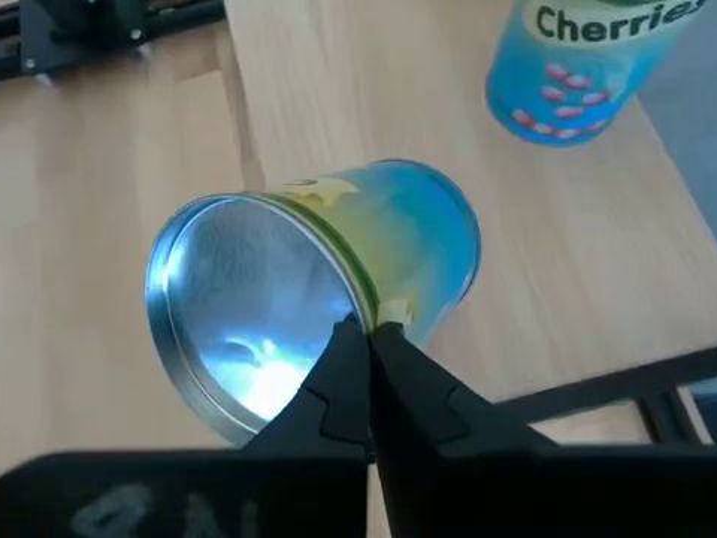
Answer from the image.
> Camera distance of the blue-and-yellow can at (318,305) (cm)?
11.8 cm
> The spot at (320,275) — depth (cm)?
11.6 cm
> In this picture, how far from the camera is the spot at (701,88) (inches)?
54.6 in
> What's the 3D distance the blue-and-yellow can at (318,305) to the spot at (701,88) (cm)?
166.3 cm
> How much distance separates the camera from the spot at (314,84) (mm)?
265 mm
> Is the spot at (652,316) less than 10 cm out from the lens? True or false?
false
